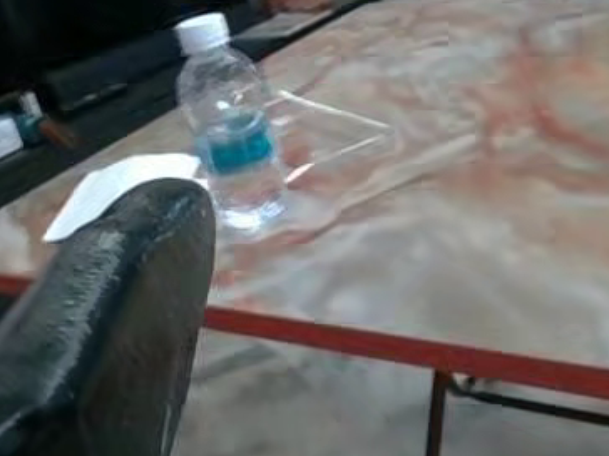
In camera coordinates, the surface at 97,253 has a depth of 72 millimetres.
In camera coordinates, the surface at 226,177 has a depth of 444 millimetres.
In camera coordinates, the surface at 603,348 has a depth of 292 millimetres.
